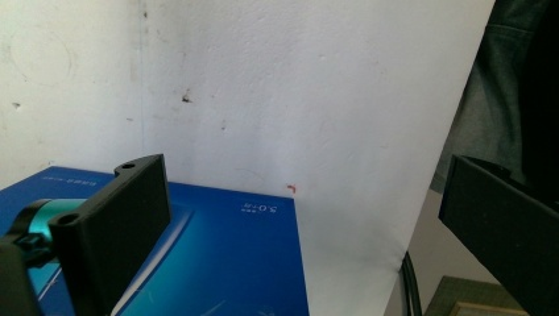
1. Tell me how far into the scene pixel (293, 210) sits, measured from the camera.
Approximately 279 mm
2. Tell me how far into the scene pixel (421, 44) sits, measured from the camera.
Approximately 254 mm
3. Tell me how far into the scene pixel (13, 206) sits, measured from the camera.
Approximately 215 mm
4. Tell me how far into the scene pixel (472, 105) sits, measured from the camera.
Approximately 364 mm
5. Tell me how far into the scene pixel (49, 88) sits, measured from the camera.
Approximately 257 mm
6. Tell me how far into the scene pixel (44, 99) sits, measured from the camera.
Approximately 260 mm
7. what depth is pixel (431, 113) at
Approximately 276 mm
